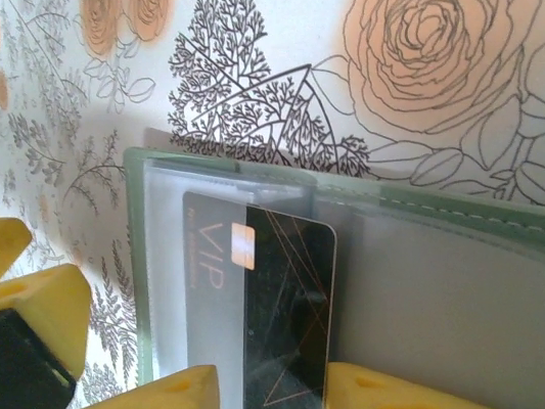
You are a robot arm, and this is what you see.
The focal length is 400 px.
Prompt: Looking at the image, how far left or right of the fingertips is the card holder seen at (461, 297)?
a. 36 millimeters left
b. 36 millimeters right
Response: b.

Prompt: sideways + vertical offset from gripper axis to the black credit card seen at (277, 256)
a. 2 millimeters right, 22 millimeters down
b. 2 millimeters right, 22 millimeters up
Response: b.

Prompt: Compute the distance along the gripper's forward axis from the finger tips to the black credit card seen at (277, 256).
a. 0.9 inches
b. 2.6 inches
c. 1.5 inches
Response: a.

